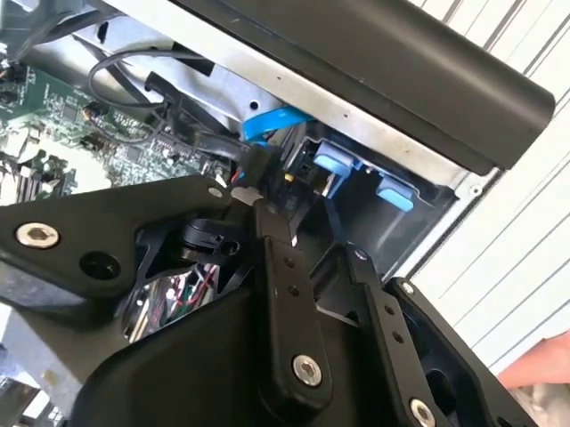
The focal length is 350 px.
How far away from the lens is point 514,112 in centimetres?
12.9

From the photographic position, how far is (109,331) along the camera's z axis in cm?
6.7

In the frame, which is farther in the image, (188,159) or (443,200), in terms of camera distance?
(188,159)

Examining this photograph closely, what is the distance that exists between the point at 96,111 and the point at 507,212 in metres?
0.369

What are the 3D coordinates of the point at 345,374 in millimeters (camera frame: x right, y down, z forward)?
(14, 36, 77)

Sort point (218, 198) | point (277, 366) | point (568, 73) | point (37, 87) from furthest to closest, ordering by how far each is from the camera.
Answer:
point (37, 87) → point (568, 73) → point (218, 198) → point (277, 366)

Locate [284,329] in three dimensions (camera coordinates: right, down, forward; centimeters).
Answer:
(0.0, 2.4, 7.1)

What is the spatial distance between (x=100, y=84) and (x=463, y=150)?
0.293 meters

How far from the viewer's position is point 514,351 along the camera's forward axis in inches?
15.82

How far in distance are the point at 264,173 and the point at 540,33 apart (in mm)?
244

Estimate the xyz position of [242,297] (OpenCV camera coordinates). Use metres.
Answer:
(-0.010, 0.021, 0.084)

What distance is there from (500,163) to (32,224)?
150 millimetres

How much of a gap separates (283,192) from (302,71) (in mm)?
48

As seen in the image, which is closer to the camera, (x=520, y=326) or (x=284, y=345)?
(x=284, y=345)

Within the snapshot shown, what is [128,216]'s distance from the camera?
8.3 centimetres

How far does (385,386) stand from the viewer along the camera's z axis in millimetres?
71

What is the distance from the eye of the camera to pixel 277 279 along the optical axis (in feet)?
0.278

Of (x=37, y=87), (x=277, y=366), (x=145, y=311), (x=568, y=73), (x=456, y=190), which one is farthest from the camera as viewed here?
(x=145, y=311)

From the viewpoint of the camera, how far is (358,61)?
12.4 centimetres

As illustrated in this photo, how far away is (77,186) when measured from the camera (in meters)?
0.331

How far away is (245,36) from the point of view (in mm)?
123

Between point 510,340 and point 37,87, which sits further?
point 510,340

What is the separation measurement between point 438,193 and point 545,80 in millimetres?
195
